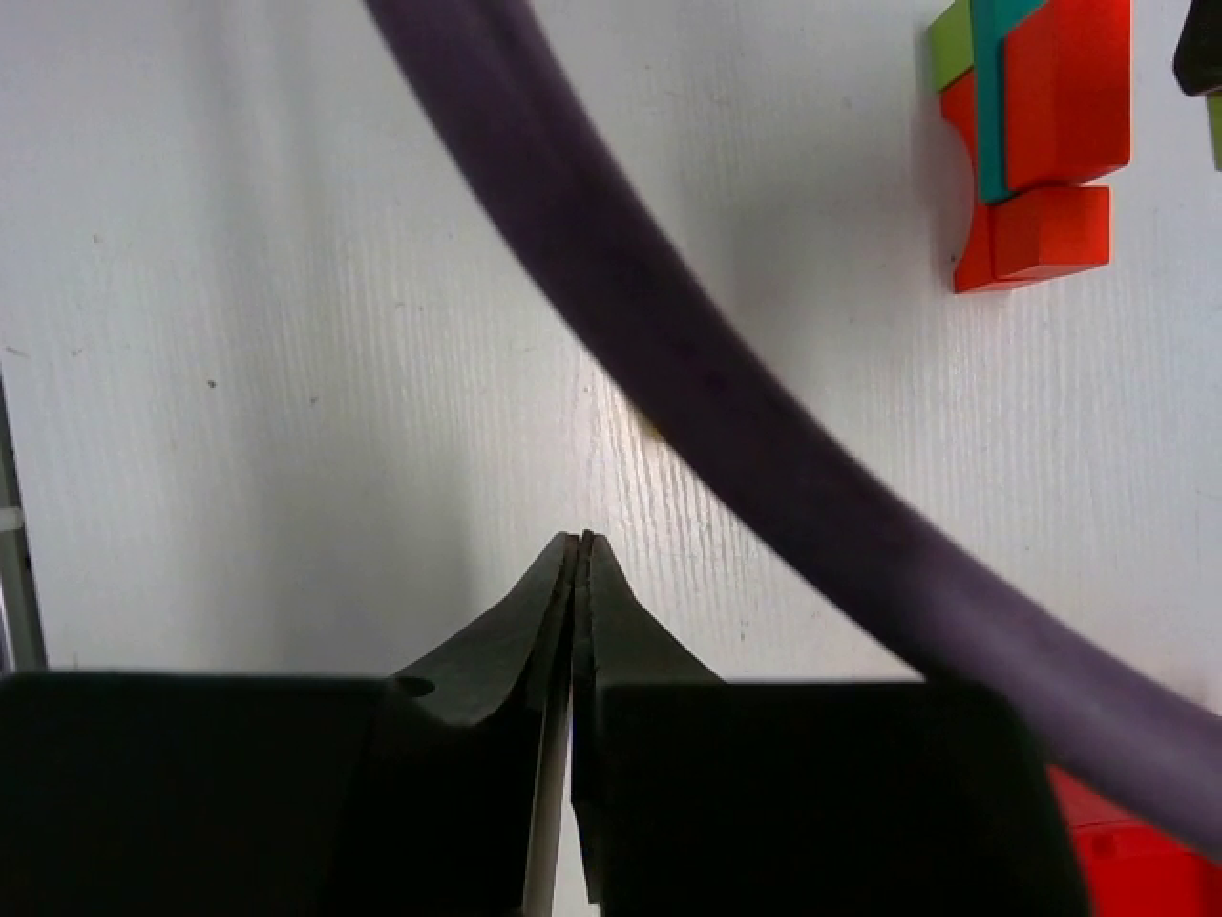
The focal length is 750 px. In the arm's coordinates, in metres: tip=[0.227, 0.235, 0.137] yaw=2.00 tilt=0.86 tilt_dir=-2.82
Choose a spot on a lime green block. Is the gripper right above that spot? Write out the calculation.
Lime green block: at (951, 27)
Where the gripper would land: (551, 504)
Offset right in the image ≈ 0.140 m
Offset up in the image ≈ 0.172 m
Image right, in the arm's axes = (cos(yaw), sin(yaw)) = (cos(2.00), sin(2.00)) = (-0.416, 0.909)
Image up, in the arm's axes = (-sin(yaw), cos(yaw)) = (-0.909, -0.416)
Move = offset right × image right + offset up × image up = 0.140 × (-0.416, 0.909) + 0.172 × (-0.909, -0.416) = (-0.215, 0.056) m
New position = tip + move = (0.227, 0.235) + (-0.215, 0.056) = (0.012, 0.291) m
Distance to move = √((-0.215)² + 0.056²) = 0.222 m
Lined up (within 0.02 m)? 0.222 ≥ 0.02, so no
